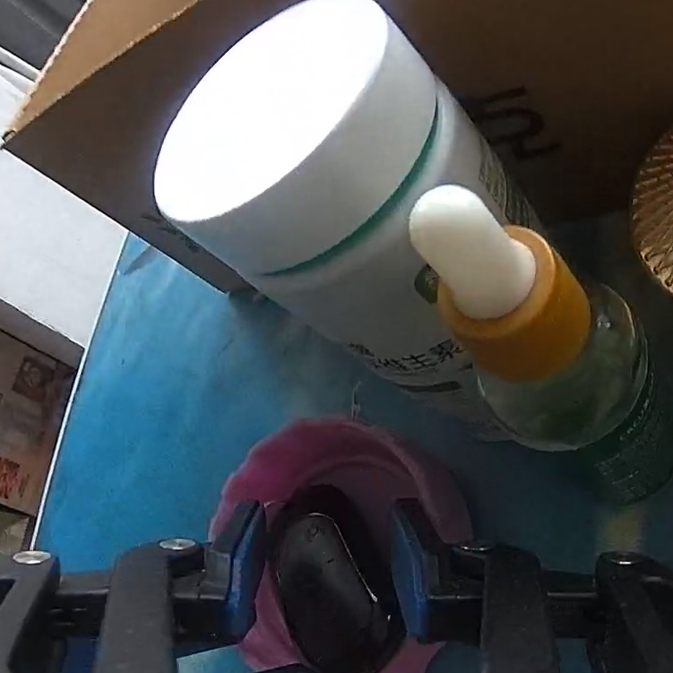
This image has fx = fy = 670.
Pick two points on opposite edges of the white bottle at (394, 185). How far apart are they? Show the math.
True size ≈ 4.5 cm
Edges: (295, 315), (457, 103)
Size in the image = √((457 − 295)² + (315 − 103)²) = 267 px
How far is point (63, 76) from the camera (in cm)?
20.2
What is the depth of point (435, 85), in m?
0.100
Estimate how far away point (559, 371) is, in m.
0.095
